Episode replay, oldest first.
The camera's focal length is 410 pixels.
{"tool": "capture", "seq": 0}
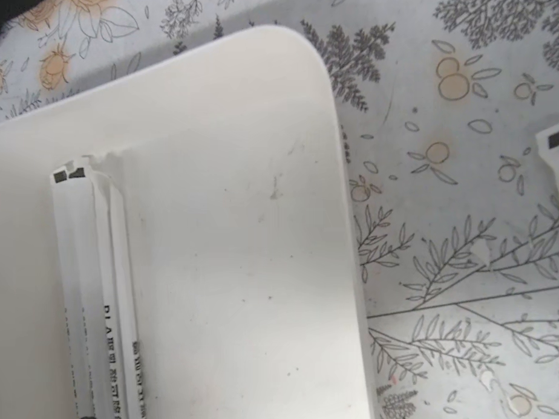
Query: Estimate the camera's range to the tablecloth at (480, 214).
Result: 0.156 m
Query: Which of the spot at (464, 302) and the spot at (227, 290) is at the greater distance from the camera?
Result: the spot at (227, 290)
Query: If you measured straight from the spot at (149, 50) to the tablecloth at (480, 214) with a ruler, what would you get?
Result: 0.173 m
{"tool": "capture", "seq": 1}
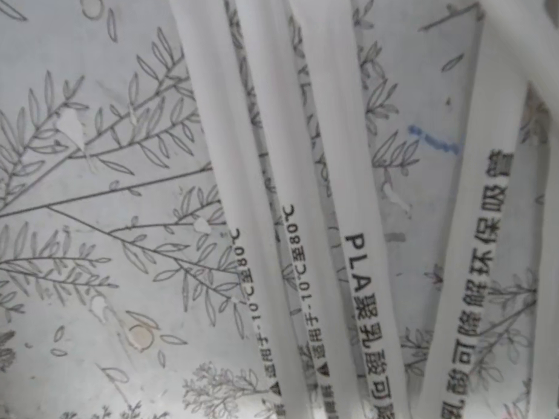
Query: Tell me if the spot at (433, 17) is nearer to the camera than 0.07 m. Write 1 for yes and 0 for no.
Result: 0
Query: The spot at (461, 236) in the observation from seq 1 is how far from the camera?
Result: 0.105 m
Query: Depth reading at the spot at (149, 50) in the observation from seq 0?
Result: 0.218 m
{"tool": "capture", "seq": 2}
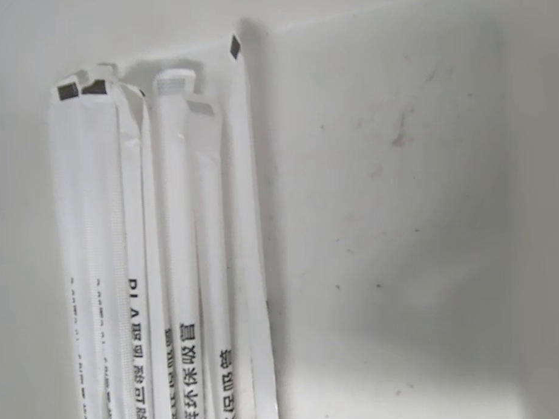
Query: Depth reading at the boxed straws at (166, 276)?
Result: 0.150 m
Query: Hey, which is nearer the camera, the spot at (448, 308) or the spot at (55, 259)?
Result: the spot at (448, 308)
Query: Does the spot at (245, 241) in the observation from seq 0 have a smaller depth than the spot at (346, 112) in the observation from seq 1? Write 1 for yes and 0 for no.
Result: 0
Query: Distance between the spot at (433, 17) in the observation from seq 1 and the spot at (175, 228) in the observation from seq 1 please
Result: 0.084 m
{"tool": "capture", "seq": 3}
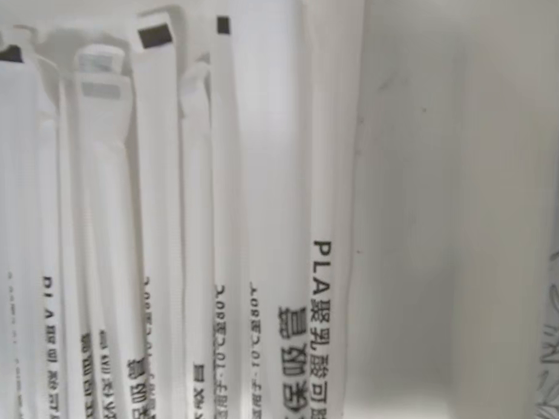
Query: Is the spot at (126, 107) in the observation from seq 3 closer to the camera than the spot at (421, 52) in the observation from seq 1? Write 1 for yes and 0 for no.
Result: 0
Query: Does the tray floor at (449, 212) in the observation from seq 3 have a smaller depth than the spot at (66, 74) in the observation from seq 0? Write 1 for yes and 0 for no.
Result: 1
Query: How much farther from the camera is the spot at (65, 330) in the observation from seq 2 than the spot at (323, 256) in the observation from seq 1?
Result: 0.052 m
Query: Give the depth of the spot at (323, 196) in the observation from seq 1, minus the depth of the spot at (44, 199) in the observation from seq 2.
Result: -0.053 m
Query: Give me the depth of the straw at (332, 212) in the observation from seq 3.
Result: 0.115 m
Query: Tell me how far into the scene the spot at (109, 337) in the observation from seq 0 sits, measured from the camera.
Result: 0.208 m
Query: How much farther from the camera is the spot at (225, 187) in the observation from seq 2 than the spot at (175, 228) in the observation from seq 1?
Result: 0.028 m
